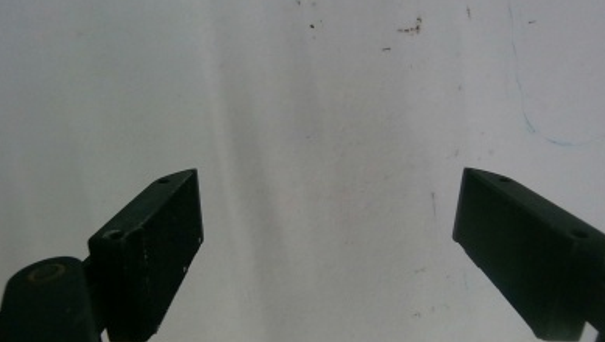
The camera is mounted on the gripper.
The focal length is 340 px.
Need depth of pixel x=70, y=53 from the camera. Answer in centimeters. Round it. 15 cm
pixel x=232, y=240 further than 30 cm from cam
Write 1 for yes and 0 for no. 0
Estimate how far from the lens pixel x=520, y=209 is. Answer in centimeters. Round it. 8 cm
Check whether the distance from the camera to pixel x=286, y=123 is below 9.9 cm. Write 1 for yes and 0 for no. 0
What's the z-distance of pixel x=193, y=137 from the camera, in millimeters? 167 mm
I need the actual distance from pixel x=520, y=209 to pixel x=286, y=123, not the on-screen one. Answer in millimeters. 118 mm
